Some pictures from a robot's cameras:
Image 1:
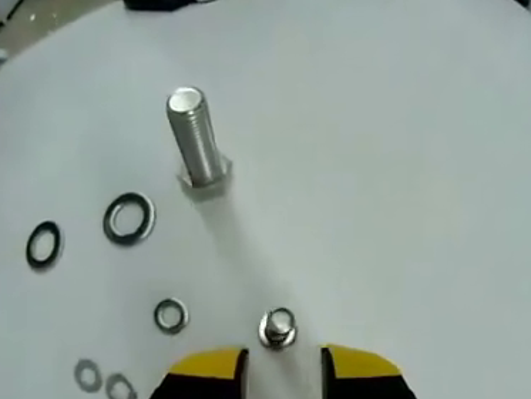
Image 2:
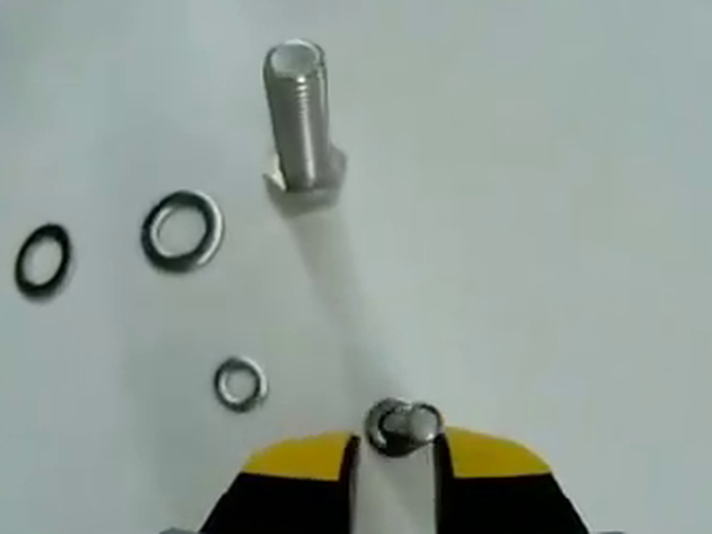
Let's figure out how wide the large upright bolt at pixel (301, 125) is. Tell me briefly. Around 19mm, I'd say.
